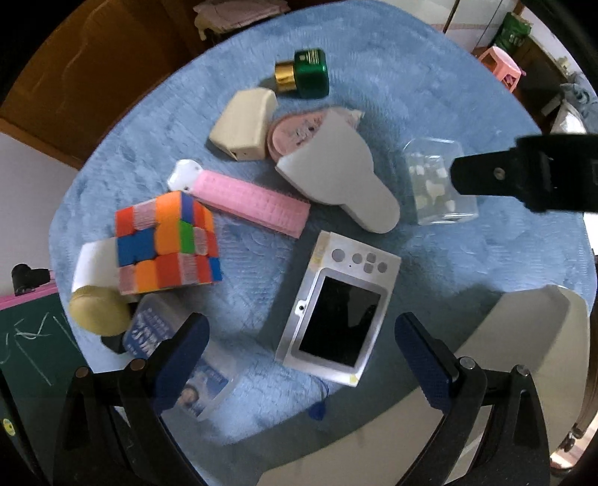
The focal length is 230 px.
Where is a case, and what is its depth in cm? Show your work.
Pixel: (254, 202)
Endpoints: (232, 214), (244, 181)
Apparent size = √((244 - 232)² + (214 - 181)²) = 35 px
Physical size ≈ 2.3 cm
Depth = focal length × physical size / apparent size = 230 × 2.3 / 35 = 15.1 cm
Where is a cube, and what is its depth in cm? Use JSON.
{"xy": [168, 243], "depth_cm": 11.2}
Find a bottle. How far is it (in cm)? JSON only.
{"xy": [304, 74], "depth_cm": 14.4}
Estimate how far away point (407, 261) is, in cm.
14.9
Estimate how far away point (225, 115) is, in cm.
15.3
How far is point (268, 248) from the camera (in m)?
0.16
